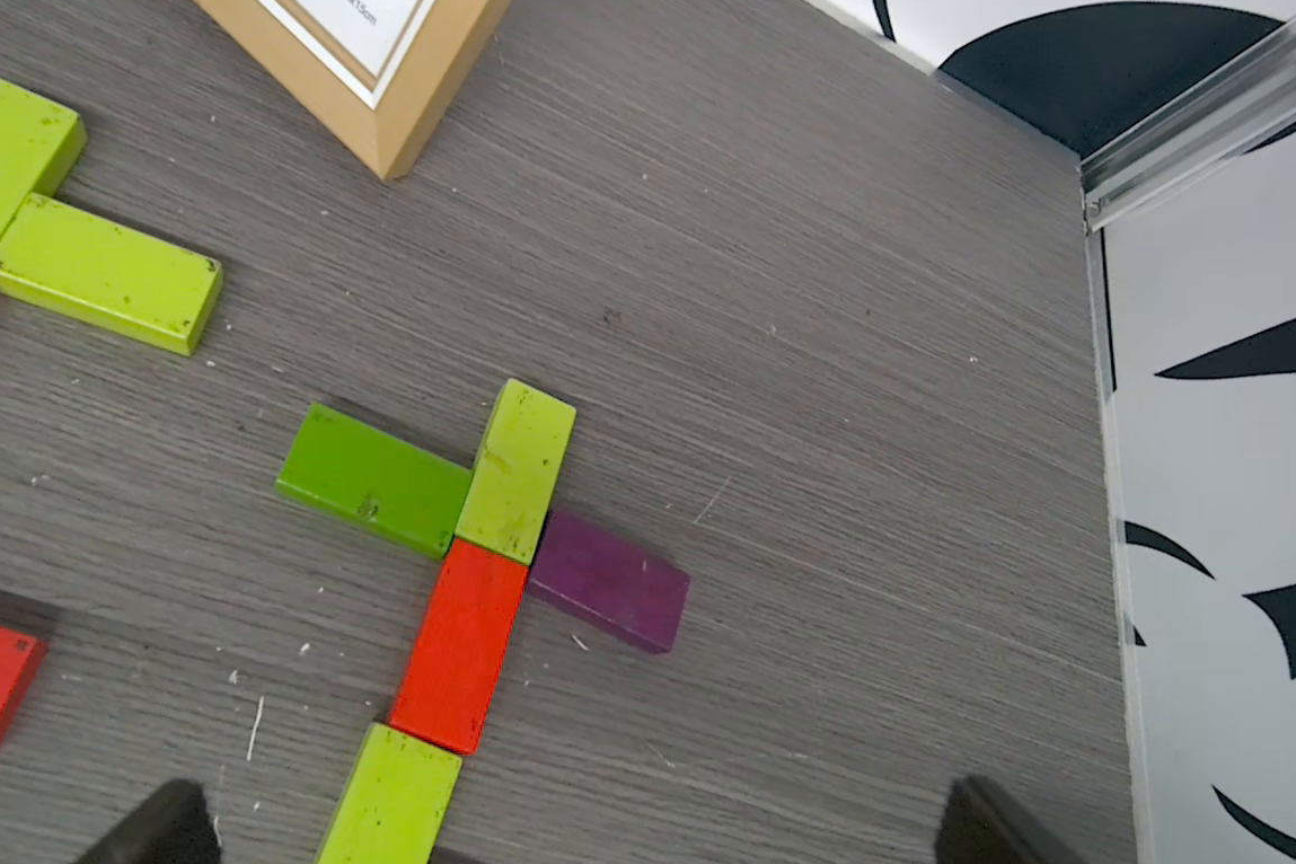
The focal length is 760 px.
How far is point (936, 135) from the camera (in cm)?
46.1
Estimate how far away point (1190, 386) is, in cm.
44.6
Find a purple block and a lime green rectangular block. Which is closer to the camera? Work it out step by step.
Purple block: pixel (597, 576), depth ~ 27.2 cm
Lime green rectangular block: pixel (2, 153), depth ~ 24.4 cm
Compare the depths: 24.4 < 27.2
Closer to the camera: lime green rectangular block
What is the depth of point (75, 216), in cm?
24.7
